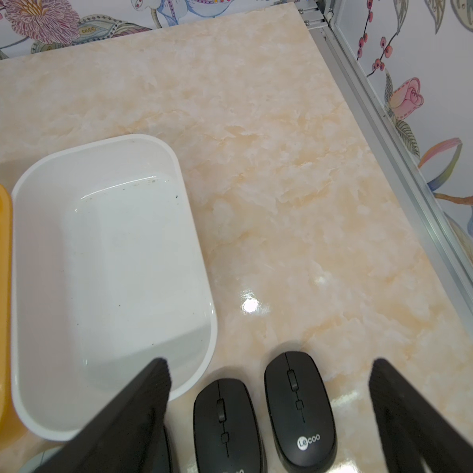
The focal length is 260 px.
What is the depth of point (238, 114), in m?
0.385
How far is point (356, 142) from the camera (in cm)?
38.1
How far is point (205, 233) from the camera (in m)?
0.322
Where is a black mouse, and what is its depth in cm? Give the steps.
Position in the image: (303, 426)
Edge pixels: (270, 418), (330, 406)
Apparent span = sqrt((330 - 270)^2 + (418 - 406)^2) = 61 px
True span: about 5.7 cm
Depth = focal length * true span / apparent span = 260 * 5.7 / 61 = 24.3 cm
